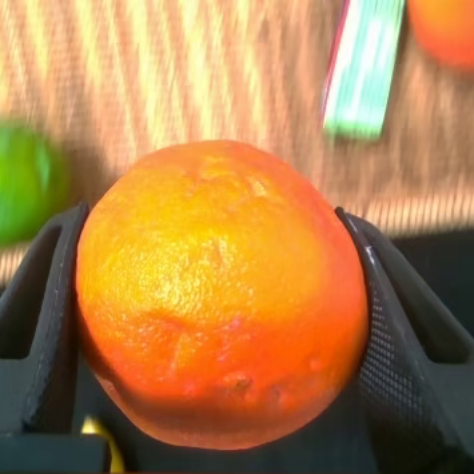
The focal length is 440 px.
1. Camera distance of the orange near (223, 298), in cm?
7.6 cm, roughly.
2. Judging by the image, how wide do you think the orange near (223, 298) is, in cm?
Looks like 5.9 cm.
